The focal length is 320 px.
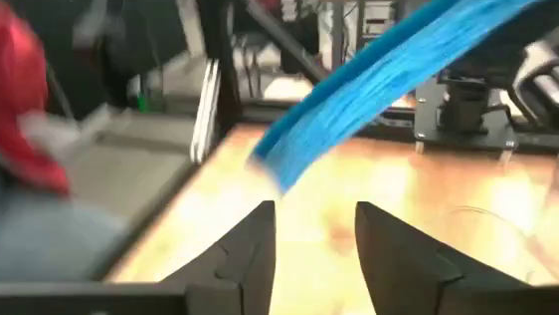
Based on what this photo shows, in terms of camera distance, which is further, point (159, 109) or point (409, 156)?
point (159, 109)

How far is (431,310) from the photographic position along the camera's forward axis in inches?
2.41

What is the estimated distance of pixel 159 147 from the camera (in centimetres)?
52.8

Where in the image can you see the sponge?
(401,67)

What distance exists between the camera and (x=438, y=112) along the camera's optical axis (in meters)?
0.471

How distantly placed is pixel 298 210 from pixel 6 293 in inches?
14.22

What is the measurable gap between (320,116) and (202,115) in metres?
0.435

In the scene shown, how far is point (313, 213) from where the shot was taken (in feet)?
1.249

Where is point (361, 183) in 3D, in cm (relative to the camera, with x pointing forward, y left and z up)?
(41.4, -10.6, -3.4)

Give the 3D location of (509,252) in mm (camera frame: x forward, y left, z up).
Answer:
(311, -226, -93)

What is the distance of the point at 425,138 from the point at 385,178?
0.088m

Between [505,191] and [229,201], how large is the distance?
0.334 meters

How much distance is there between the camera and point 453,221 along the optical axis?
349mm

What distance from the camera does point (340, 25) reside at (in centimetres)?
159.1

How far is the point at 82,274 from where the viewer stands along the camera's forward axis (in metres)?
0.339

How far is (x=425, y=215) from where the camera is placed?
360 mm

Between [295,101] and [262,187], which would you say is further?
[295,101]
